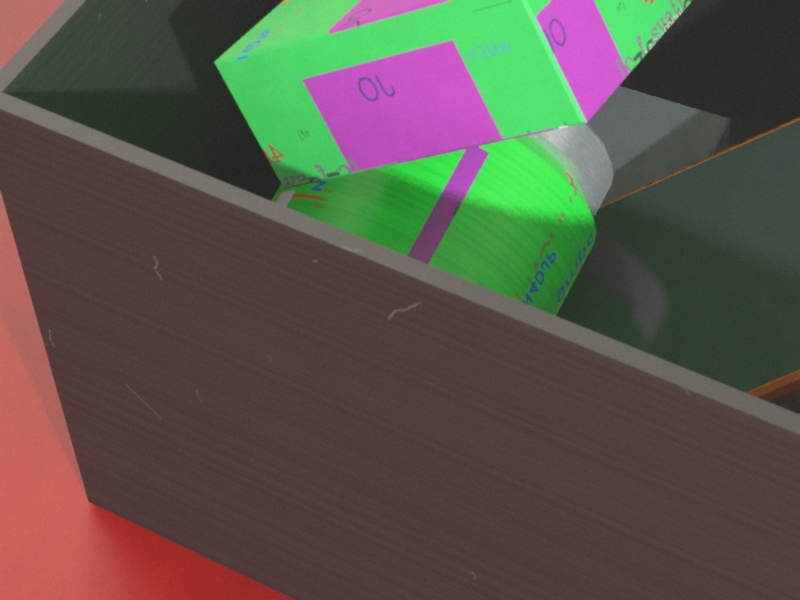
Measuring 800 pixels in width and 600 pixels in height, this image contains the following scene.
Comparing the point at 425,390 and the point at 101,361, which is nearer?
the point at 425,390

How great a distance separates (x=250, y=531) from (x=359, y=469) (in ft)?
0.23

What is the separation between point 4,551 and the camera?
0.65m

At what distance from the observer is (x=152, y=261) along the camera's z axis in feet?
1.77

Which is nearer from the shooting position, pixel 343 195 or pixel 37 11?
pixel 343 195

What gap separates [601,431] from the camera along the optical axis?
492 millimetres

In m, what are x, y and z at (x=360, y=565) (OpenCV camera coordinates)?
(-0.011, 0.071, 0.599)

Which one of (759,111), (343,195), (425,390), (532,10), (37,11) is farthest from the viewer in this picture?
(37,11)

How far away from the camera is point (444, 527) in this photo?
56.0 cm

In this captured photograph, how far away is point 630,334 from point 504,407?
5.47 inches

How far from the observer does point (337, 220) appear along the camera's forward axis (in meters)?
0.58

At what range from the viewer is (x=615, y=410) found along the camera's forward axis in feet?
1.59

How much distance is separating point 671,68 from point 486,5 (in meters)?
0.28

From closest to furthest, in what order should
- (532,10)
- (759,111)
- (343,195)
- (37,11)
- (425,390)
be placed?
(532,10) → (425,390) → (343,195) → (759,111) → (37,11)

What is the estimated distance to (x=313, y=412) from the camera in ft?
1.81

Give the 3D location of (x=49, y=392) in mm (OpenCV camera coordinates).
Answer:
(-107, 28, 687)

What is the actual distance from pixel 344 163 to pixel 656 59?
0.808 feet

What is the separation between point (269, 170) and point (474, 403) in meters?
0.18

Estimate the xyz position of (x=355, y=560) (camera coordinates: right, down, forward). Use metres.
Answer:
(-0.012, 0.069, 0.598)

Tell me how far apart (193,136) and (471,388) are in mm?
153

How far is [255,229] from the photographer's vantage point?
50.6cm

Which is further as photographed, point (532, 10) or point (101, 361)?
point (101, 361)

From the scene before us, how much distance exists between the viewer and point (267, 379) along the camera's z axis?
55.2 cm
